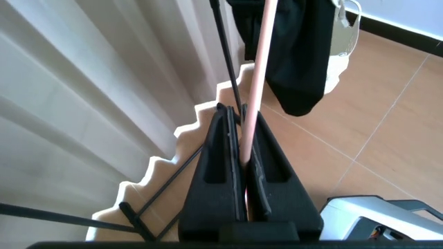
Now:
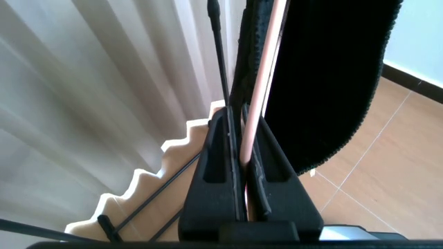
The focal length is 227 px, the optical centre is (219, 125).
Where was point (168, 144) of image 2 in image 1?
[180, 130]
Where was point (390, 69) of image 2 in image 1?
[405, 33]
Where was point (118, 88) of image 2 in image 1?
[124, 77]
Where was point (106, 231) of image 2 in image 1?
[129, 217]
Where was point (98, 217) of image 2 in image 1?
[119, 204]
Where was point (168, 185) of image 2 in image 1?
[182, 170]
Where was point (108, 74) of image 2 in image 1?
[113, 64]
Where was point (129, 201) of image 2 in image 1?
[146, 187]
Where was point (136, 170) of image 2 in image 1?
[151, 158]
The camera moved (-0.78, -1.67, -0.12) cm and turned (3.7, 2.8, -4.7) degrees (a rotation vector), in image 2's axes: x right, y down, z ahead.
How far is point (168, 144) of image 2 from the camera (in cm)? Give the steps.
In image 1: (180, 130)
Lens distortion: small
With the camera's turn undone = (180, 130) rotated by (-3.7, -2.8, 4.7) degrees = (167, 141)
Disparity in y = 141 − 144 = -3 px, too small to triangulate
Depth ≈ 133.6 cm
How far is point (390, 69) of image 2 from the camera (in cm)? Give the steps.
In image 1: (405, 33)
Lens distortion: small
With the camera's turn undone = (405, 33) rotated by (-3.7, -2.8, 4.7) degrees = (389, 67)
Disparity in y = 67 − 69 = -2 px, too small to triangulate
Depth ≈ 136.9 cm
